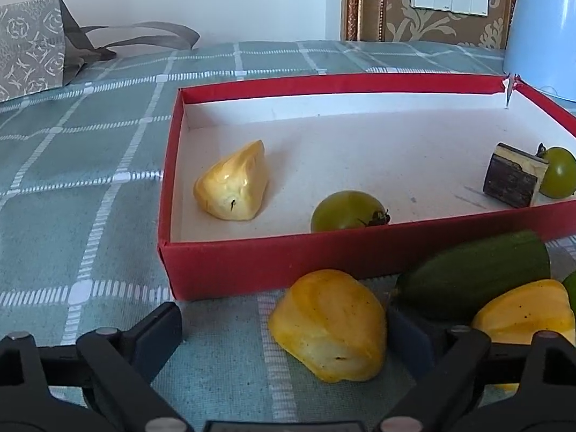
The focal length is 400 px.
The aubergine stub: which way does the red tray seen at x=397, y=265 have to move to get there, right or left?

right

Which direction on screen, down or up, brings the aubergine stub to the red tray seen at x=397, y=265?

down

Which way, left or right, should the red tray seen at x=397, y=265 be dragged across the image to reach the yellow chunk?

left

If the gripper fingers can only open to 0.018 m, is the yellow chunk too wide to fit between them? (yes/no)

yes

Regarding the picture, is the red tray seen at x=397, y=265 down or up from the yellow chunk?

down

